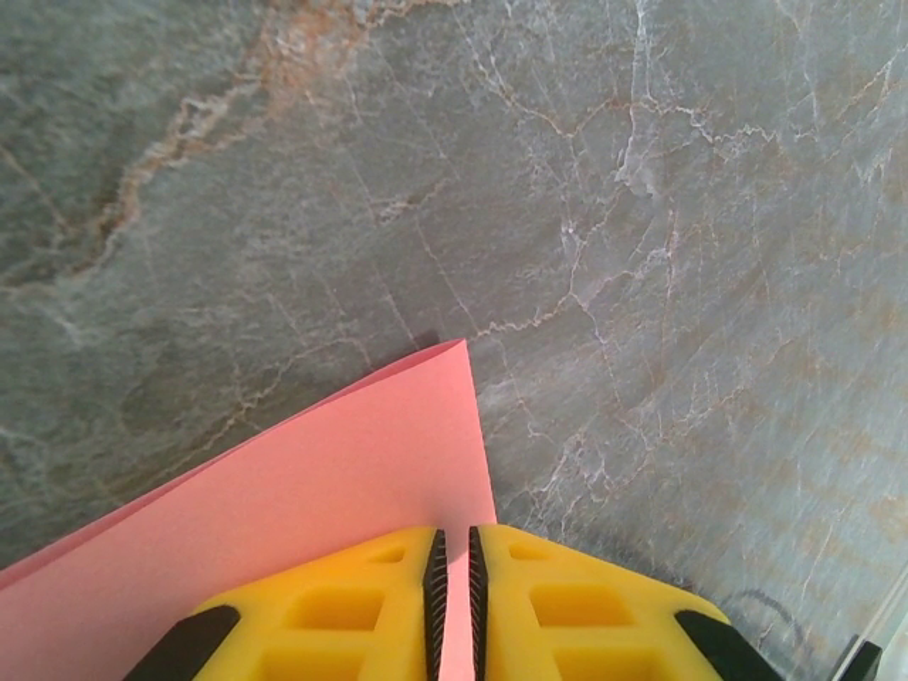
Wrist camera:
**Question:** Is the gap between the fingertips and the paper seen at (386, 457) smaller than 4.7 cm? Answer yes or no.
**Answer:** Yes

